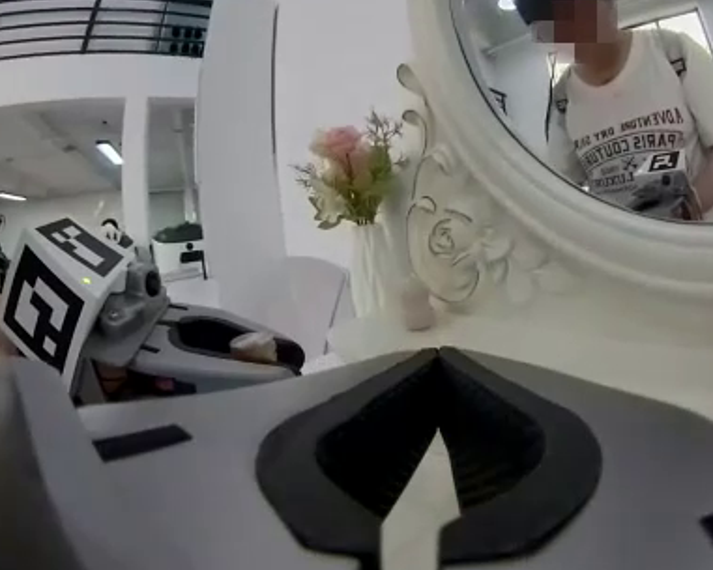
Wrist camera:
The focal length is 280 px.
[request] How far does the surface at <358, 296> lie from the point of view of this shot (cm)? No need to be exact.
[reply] Approximately 45 cm
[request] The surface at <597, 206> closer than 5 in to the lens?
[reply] No
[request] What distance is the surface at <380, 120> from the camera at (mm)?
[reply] Approximately 312 mm
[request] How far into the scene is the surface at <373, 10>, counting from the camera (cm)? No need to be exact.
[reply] Approximately 34 cm
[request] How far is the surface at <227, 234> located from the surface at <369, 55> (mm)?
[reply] Approximately 762 mm
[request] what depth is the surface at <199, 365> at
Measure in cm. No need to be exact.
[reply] Approximately 17 cm
